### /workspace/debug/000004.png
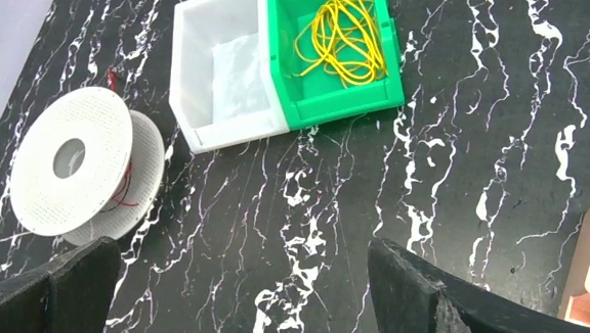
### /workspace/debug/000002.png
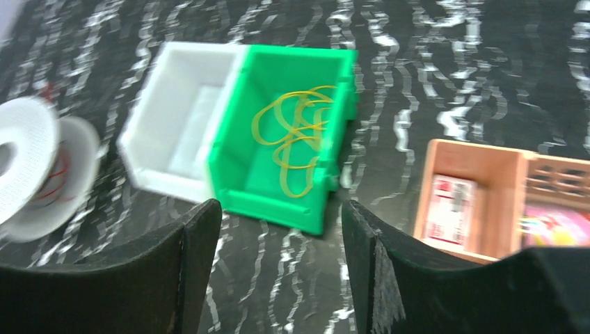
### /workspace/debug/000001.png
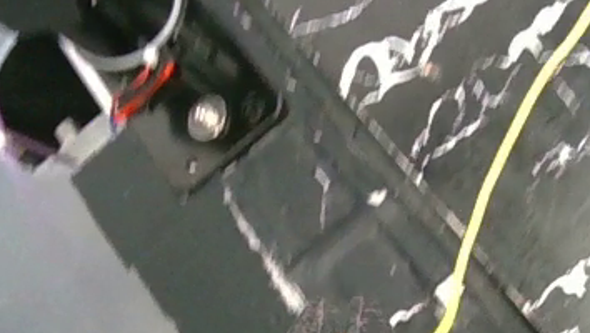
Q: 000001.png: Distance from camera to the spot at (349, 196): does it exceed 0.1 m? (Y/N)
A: Y
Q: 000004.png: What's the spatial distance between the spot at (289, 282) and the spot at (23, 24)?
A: 0.702 m
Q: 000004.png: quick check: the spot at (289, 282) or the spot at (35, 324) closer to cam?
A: the spot at (35, 324)
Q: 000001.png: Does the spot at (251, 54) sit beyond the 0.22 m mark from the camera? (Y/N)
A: Y
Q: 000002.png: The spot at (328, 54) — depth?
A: 0.303 m
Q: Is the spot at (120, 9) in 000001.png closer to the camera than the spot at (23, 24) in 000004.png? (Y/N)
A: Y
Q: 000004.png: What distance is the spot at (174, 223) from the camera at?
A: 0.520 m
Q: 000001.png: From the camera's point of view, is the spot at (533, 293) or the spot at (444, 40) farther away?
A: the spot at (444, 40)
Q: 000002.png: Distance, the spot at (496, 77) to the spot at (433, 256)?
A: 0.341 m
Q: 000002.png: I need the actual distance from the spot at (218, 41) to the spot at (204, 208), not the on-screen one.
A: 0.408 m
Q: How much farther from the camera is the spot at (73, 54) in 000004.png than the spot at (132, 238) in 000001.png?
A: 0.351 m
